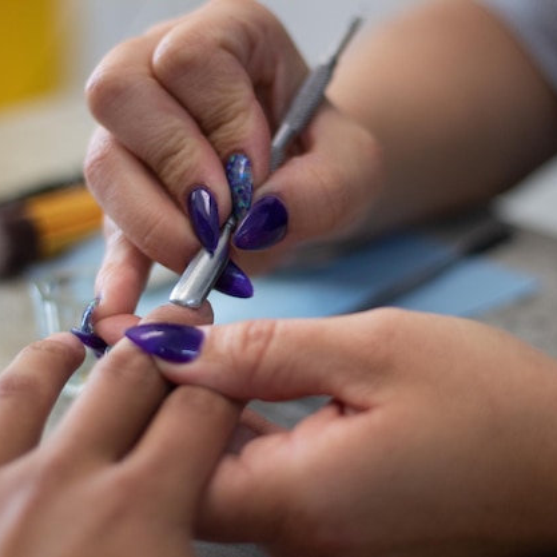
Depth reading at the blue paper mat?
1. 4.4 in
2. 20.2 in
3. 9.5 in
2
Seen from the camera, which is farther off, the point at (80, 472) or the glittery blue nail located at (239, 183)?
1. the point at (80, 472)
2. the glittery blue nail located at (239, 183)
2
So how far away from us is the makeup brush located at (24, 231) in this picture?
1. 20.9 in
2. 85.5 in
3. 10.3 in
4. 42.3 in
1
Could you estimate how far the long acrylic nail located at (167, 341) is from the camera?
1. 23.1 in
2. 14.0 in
2
